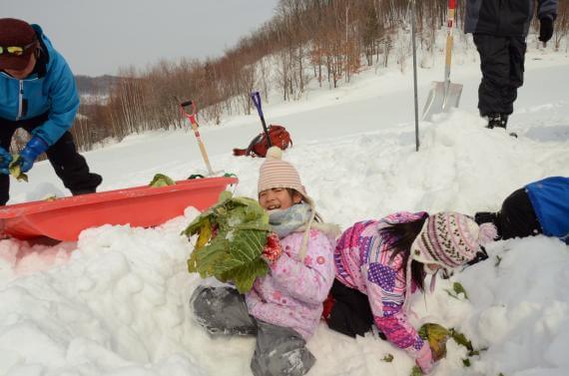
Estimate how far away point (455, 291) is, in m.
2.006
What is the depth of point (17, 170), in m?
2.600
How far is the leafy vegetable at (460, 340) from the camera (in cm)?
176.6
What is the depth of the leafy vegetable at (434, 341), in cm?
174.4
